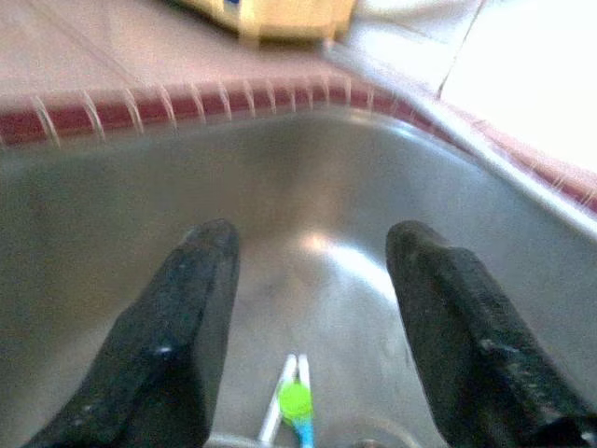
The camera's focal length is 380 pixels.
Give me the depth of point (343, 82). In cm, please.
Approximately 30.2 cm.
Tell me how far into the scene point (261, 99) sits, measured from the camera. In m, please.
Close to 0.241 m.
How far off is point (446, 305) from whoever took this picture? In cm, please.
I'd say 6.6 cm.
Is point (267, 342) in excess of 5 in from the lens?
Yes.
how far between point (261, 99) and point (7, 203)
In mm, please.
~148 mm
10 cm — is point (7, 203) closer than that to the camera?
No.
